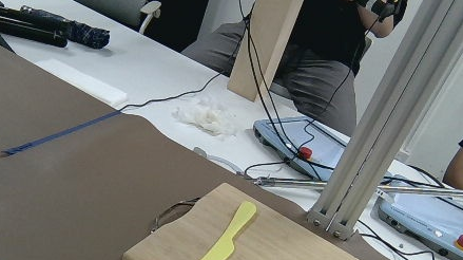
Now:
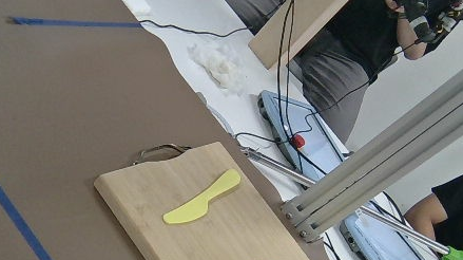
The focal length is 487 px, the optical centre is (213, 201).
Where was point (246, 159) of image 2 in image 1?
[258, 187]
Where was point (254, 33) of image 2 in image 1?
[228, 75]
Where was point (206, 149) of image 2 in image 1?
[214, 193]
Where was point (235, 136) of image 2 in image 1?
[244, 172]
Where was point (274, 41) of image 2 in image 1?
[248, 75]
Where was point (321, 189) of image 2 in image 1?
[335, 186]
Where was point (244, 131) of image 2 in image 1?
[251, 164]
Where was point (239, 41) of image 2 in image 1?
[217, 88]
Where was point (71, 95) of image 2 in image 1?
[76, 195]
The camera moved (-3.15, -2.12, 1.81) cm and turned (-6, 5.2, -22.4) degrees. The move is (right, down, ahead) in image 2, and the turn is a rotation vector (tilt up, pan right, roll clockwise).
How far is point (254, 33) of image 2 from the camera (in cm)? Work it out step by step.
Match in image 1: (228, 75)
Lens distortion: small
Without the rotation = (228, 75) rotated by (6, -5.2, 22.4) degrees = (243, 28)
Disparity in x = 243 − 254 = -11 px
Pixels from centre = 243 − 213 = 30 px
Depth = (focal length × move right − pixels from centre × move ahead) ÷ disparity = (487 × (-3.15) − 30 × 1.81) ÷ (-11) = (-1534.05 − 54.3) ÷ (-11) = -1588.35 ÷ (-11) = 144.4 cm
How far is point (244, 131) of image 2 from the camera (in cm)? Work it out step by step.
Match in image 1: (251, 164)
Lens distortion: small
Without the rotation = (251, 164) rotated by (6, -5.2, 22.4) degrees = (229, 123)
Disparity in x = 229 − 244 = -15 px
Pixels from centre = 229 − 213 = 16 px
Depth = (focal length × move right − pixels from centre × move ahead) ÷ disparity = (487 × (-3.15) − 16 × 1.81) ÷ (-15) = (-1534.05 − 28.96) ÷ (-15) = -1563.01 ÷ (-15) = 104.2 cm
